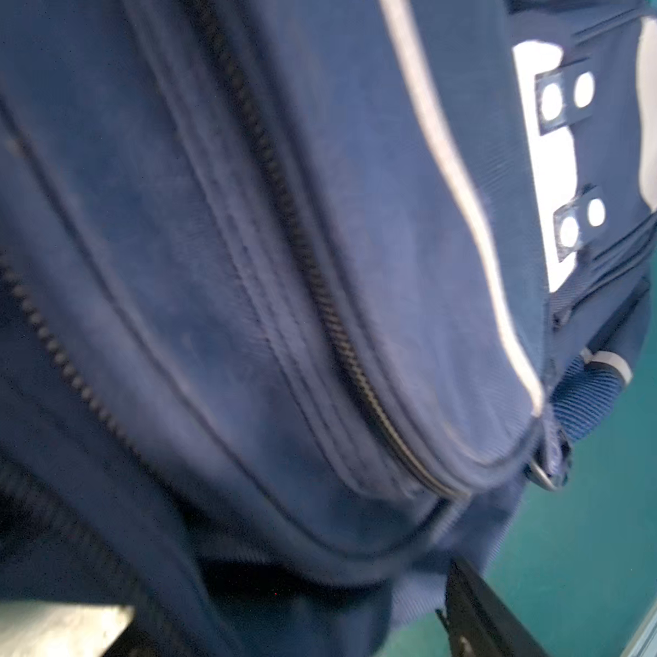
### What vertical jog, in the end effector's frame, puts the fingertips in line with the zipper at pixel 211,30?
0.103m up.

### From the fingertips, how far forward (along the gripper axis) is the zipper at pixel 211,30?
0.009m.

### lateral delta fingertips to the zipper at pixel 211,30
0.018m left.

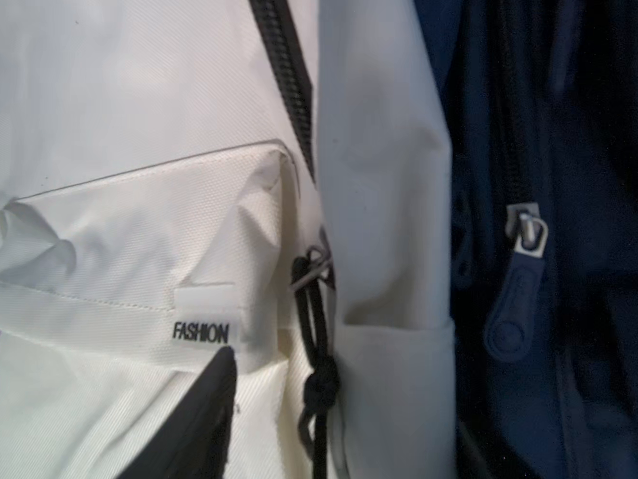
### What vertical jog, in the end effector's frame, puts the fingertips in line with the metal zipper slider at pixel 510,319?
0.020m up.

### lateral delta fingertips to the metal zipper slider at pixel 510,319
0.052m right.

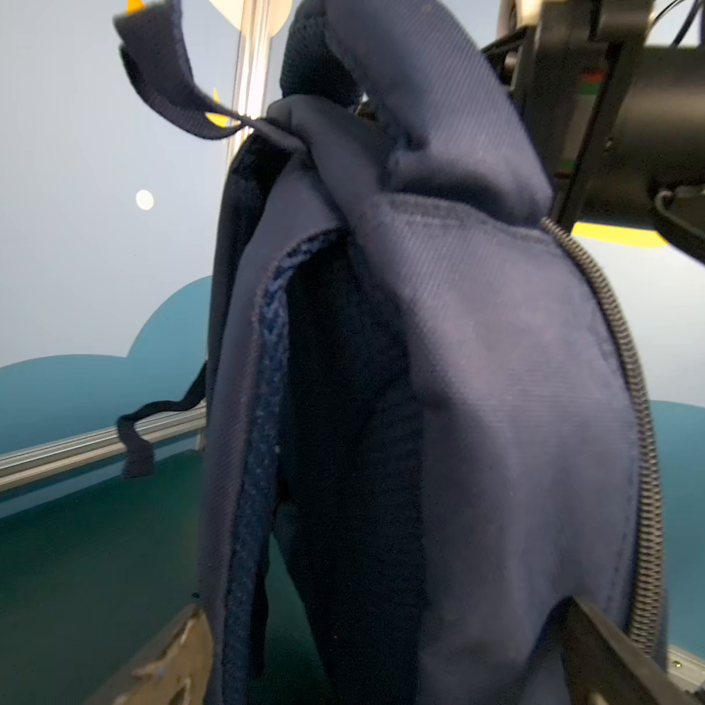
### lateral delta fingertips to the grey zipper coil at pixel 646,613
0.055m right.

